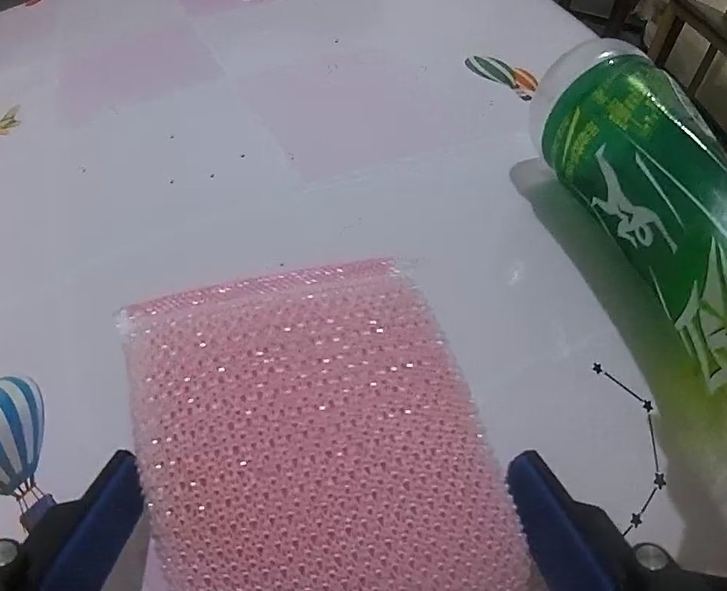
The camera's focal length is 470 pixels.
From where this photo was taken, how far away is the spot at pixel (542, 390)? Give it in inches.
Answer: The range from the camera to the spot at pixel (542, 390) is 5.4 in.
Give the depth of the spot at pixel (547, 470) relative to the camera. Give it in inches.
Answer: Seen from the camera, the spot at pixel (547, 470) lies at a depth of 3.9 in.
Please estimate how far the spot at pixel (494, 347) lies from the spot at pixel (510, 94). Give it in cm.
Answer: The Euclidean distance from the spot at pixel (494, 347) to the spot at pixel (510, 94) measures 15.5 cm.
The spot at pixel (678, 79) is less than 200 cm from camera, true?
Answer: yes
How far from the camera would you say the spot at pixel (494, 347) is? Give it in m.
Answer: From the lens, the spot at pixel (494, 347) is about 0.144 m away.
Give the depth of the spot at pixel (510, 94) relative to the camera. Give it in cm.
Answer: In camera coordinates, the spot at pixel (510, 94) has a depth of 22.8 cm.
